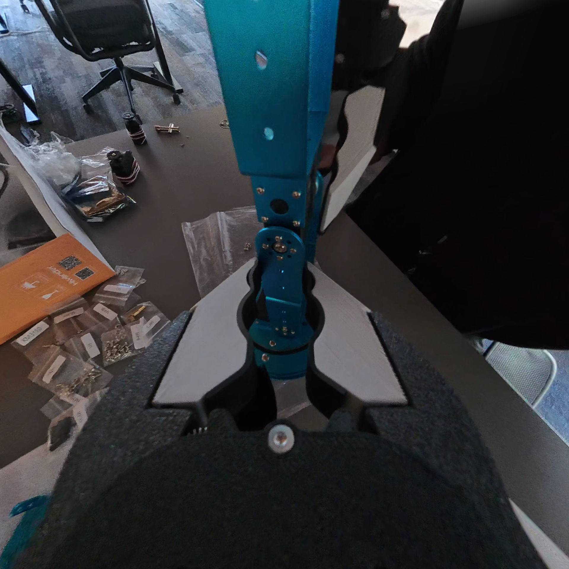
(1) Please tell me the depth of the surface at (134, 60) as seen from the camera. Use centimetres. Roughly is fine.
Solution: 223 centimetres
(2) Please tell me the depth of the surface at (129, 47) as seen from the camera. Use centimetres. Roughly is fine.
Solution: 157 centimetres
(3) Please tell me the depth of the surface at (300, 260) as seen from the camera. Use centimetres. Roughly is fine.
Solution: 12 centimetres
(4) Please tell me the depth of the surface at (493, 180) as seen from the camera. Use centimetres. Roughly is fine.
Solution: 27 centimetres
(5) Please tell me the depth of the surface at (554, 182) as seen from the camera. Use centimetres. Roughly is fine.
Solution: 23 centimetres
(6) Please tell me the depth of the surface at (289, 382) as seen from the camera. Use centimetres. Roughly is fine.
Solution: 28 centimetres
